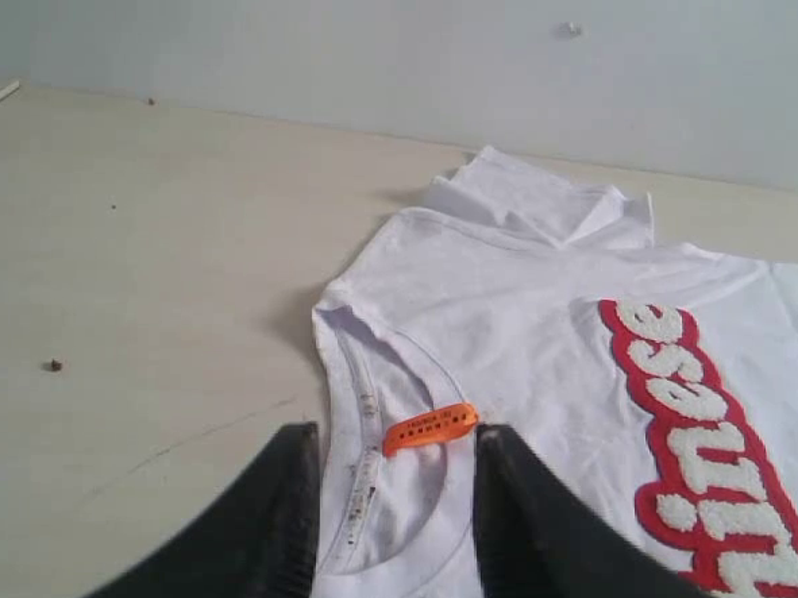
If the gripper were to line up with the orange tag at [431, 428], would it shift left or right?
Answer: right
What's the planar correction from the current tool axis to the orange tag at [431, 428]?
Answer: right: 0.7 in and down: 4.3 in
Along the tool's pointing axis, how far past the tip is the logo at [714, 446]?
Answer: approximately 8.5 in
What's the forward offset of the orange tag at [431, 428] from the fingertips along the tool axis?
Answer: approximately 7.5 in
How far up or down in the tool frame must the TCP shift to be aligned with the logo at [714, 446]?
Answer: down: 5.4 in
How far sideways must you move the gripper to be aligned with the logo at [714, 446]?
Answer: right: 6.9 in
